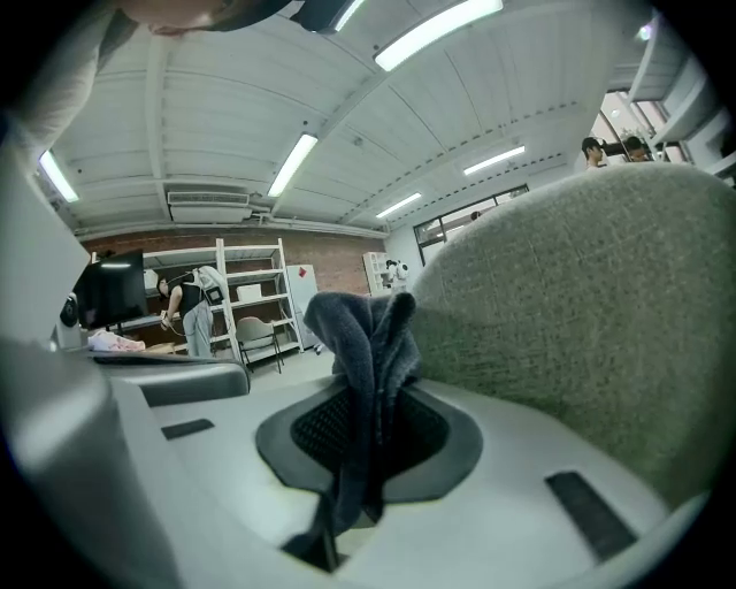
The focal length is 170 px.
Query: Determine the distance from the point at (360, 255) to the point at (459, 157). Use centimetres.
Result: Estimated: 353.3 centimetres.
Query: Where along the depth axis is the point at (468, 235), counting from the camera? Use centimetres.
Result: That's 11.4 centimetres.
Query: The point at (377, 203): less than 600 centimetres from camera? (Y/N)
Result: Y
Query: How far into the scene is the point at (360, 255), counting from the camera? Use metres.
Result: Roughly 5.080 metres from the viewpoint.
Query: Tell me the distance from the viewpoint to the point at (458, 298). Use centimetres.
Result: 11.0 centimetres, roughly.
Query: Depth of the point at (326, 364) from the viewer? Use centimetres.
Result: 205.3 centimetres.
